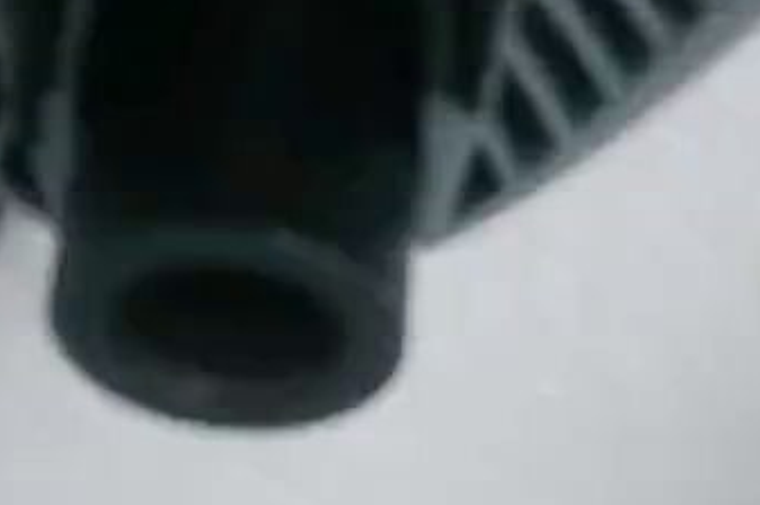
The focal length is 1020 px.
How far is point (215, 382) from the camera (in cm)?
11.5
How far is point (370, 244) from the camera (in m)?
0.104
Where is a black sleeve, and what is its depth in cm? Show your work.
Pixel: (240, 183)
Edge pixels: (78, 119), (423, 158)
Apparent span = sqrt((423 - 78)^2 + (158 - 119)^2) = 347 px
True span: about 3.7 cm
Distance = focal length * true span / apparent span = 1020 * 3.7 / 347 = 10.9 cm
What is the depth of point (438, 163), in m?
0.118
